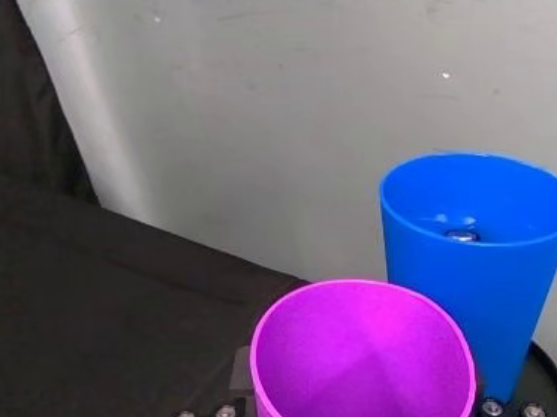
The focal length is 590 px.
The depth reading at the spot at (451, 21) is 22.1 inches.
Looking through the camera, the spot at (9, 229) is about 21.1 inches away.
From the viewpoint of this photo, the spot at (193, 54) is 31.0 inches away.
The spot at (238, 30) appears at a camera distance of 28.4 inches.
